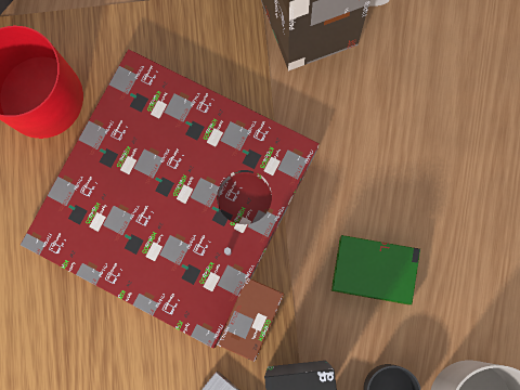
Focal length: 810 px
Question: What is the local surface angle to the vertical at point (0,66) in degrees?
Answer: 1 degree

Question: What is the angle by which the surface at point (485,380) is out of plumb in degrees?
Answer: 90 degrees

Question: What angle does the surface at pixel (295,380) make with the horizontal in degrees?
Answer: 1 degree

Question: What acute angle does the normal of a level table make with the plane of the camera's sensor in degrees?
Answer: 81 degrees

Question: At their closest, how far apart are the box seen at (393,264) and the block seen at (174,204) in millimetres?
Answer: 56 mm

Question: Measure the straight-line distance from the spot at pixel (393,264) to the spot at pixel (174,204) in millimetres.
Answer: 208 mm

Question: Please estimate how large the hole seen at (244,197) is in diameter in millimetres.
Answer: 51 mm

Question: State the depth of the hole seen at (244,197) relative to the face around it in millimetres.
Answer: 22 mm

